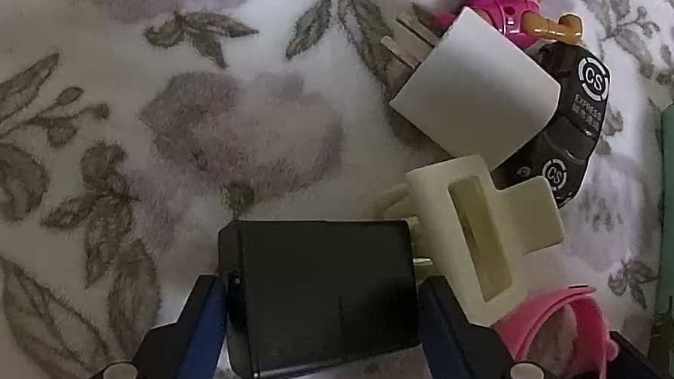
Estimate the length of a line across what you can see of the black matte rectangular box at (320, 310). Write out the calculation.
True size ≈ 3.8 cm
Opposite edges: (311, 221), (327, 367)
Size in pixels = √((327 − 311)² + (367 − 221)²) = 147 px
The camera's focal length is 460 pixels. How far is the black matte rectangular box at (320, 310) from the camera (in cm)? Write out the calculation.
Depth = focal length × true size ÷ size in pixels = 460 × 3.8 ÷ 147 = 11.9 cm
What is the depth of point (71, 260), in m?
0.13
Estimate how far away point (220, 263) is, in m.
0.13
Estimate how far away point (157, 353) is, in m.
0.08
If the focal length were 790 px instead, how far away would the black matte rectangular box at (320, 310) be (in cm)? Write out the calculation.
Depth = focal length × true size ÷ size in pixels = 790 × 3.8 ÷ 147 = 20.4 cm
